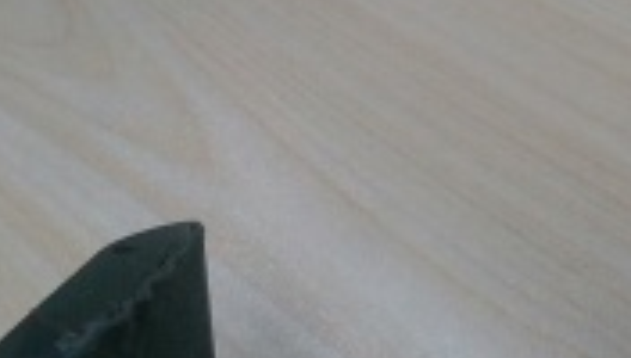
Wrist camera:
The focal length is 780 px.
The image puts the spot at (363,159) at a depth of 13.1 cm.
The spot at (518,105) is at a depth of 13.5 cm.
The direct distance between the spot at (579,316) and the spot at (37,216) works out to 8.6 cm.
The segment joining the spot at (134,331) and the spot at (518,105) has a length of 8.6 cm.
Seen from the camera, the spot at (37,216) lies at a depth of 13.1 cm.
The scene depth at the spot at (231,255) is 12.1 cm.
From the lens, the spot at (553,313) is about 10.6 cm away.
